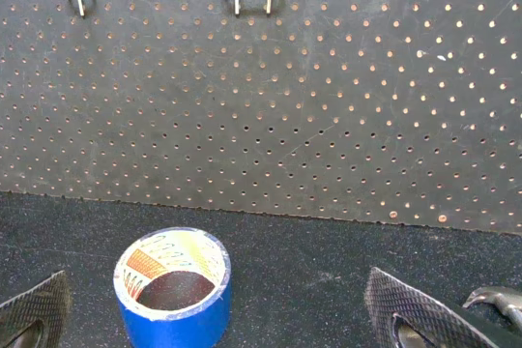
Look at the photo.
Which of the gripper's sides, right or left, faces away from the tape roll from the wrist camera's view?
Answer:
Right
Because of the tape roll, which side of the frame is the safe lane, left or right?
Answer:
Right
